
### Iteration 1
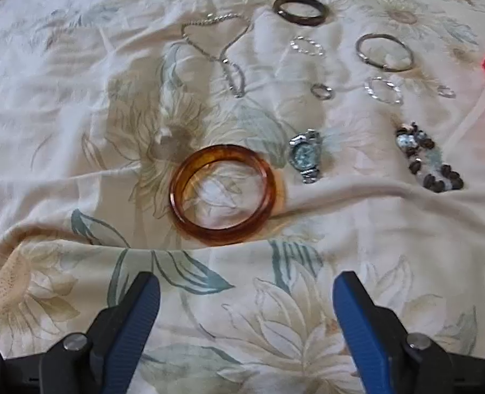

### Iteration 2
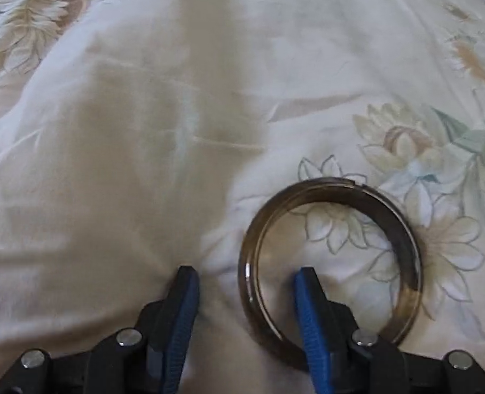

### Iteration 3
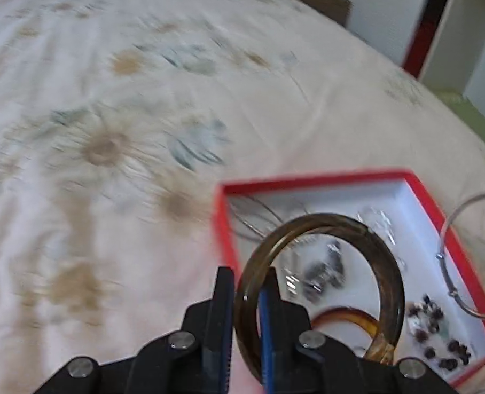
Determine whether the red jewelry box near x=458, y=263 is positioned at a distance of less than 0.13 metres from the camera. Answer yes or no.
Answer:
No
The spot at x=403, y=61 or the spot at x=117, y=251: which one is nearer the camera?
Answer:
spot at x=117, y=251
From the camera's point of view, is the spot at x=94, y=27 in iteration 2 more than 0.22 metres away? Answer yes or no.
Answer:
No
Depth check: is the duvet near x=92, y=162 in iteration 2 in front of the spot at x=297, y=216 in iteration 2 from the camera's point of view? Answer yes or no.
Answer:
Yes
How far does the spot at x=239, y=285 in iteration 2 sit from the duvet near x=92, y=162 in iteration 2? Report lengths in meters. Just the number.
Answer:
0.060
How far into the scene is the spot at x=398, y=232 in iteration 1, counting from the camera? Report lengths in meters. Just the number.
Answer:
0.188
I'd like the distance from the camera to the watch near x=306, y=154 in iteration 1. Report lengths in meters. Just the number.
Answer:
0.251
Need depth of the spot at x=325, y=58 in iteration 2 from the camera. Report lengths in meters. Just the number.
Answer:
0.176
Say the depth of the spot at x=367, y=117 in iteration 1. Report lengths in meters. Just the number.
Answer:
0.266
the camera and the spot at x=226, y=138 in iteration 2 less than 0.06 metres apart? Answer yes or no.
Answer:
No
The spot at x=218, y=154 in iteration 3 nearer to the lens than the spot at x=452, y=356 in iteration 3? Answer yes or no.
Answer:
No
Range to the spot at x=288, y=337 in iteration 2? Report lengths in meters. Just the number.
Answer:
0.097
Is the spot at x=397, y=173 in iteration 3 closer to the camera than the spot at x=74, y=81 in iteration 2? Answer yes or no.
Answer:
No
